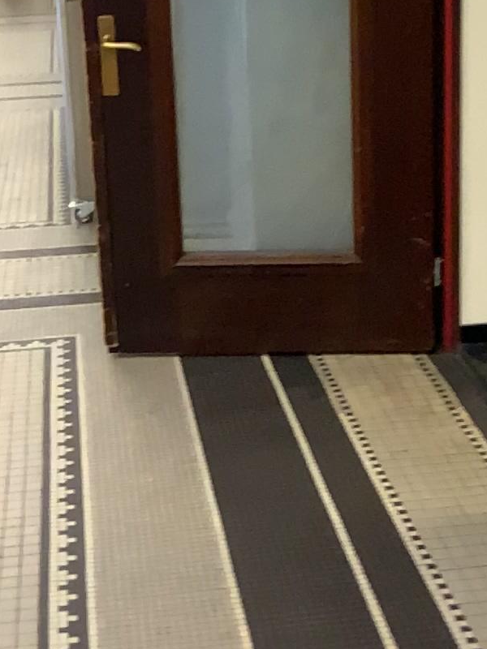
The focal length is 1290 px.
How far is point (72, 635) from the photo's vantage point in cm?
269

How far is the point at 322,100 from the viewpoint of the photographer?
401cm

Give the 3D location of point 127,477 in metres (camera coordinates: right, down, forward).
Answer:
(-0.30, 0.39, 3.33)

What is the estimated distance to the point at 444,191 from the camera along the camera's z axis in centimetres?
389

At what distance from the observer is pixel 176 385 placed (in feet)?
12.7

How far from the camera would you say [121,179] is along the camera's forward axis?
12.6 ft

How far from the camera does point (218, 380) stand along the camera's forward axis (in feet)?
12.8

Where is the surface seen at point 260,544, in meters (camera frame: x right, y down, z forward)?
(0.04, 0.50, 3.00)

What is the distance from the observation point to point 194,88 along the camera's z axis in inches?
158

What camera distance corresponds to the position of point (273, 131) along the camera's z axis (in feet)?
13.4

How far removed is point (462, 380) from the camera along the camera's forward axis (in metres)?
3.92
